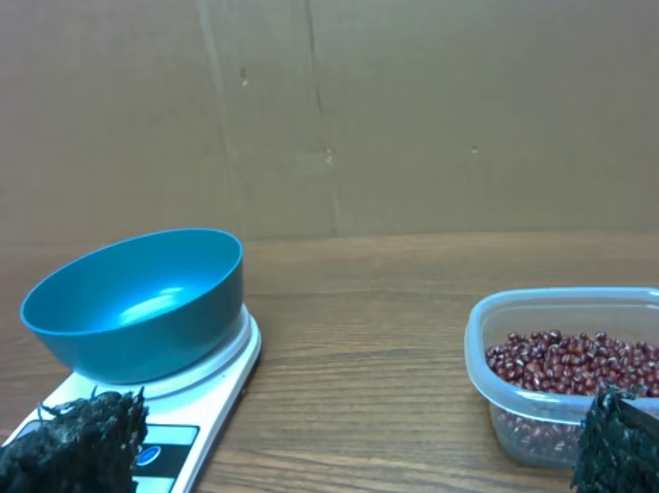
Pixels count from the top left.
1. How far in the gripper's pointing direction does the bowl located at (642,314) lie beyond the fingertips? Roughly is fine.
20 centimetres
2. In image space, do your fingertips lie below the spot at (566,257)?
yes
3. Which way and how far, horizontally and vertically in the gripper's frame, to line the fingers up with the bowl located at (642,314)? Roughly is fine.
right: 19 centimetres; down: 10 centimetres
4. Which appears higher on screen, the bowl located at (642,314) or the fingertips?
the bowl located at (642,314)
